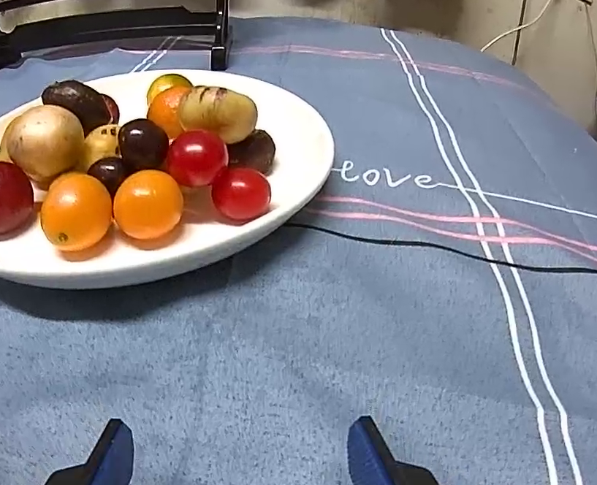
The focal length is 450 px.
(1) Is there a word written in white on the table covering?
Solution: Yes, a word is written in white on it.
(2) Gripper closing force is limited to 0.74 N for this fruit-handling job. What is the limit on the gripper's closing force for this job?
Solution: The closing force is limited to 0.74 N.
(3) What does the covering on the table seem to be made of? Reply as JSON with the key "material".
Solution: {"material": "fabric"}
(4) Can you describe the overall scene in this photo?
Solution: A pale dish piled with small round produce in orange, red, tan and dark shades sits on a cloth-covered table. The cloth is blue with white and pink lines, and a black object stands behind the dish. Two dark gripper tips show at the bottom edge.
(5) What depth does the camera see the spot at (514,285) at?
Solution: That's 8.9 inches.
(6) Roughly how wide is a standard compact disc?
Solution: A standard compact disc is about 12 centimetres across.
